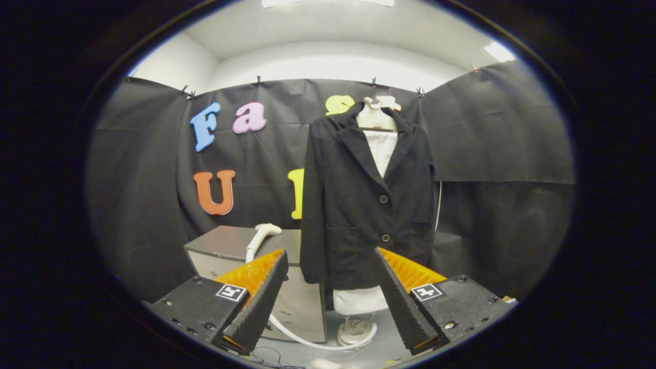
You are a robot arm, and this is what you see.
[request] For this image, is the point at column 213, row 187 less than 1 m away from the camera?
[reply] Yes.
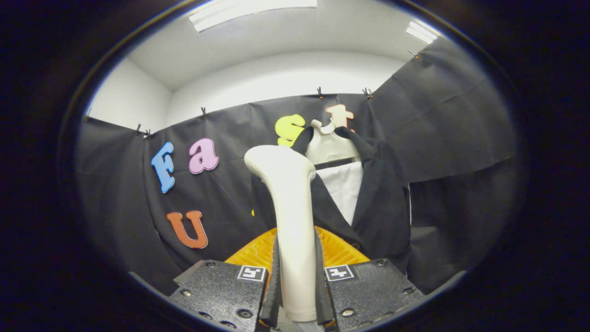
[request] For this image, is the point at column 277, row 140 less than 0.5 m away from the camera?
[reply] No.
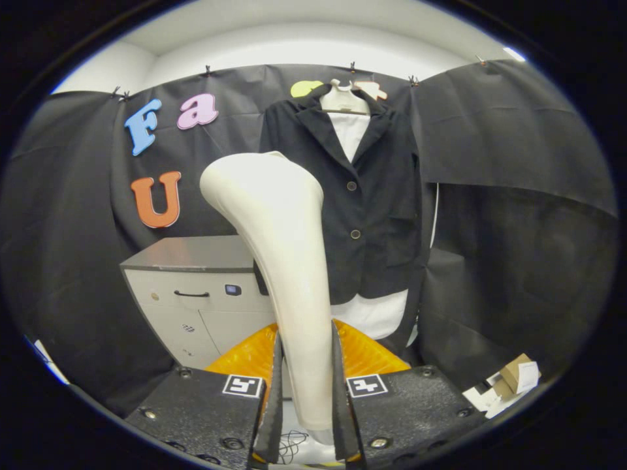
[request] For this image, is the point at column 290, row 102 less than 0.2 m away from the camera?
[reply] No.
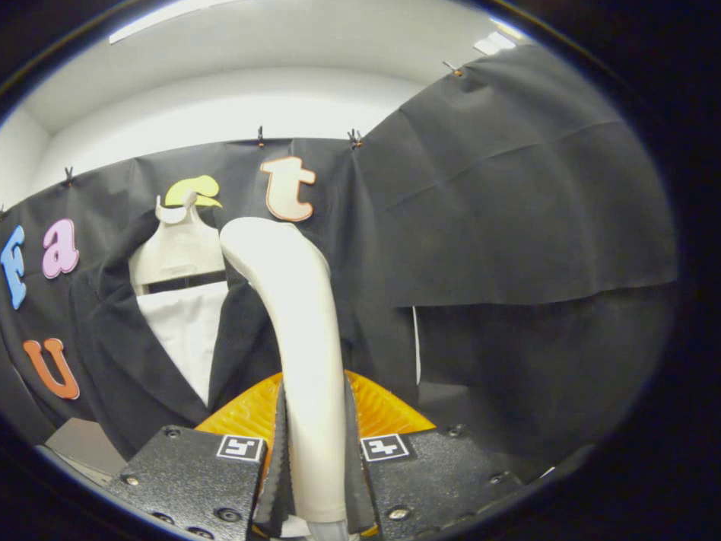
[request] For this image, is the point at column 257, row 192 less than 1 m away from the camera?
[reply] Yes.
